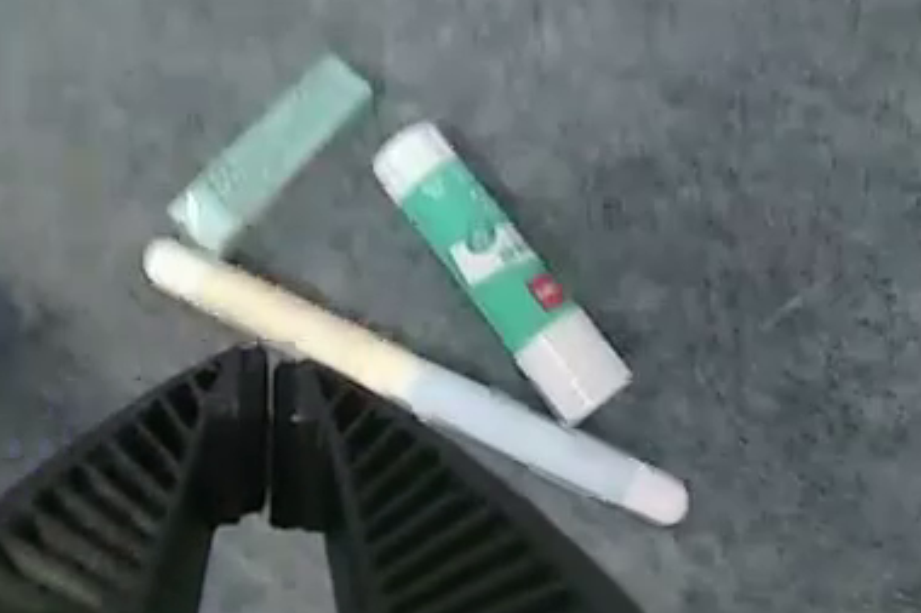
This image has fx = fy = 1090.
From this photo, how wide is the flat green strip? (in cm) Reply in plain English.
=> roughly 1.9 cm
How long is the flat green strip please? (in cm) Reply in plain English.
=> That's around 6.8 cm.
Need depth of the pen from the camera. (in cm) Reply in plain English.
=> That's 27.2 cm.
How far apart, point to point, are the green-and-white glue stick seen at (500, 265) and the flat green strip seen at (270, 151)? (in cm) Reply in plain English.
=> The distance is about 7.2 cm.
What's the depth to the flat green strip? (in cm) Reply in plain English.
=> Roughly 30.0 cm.
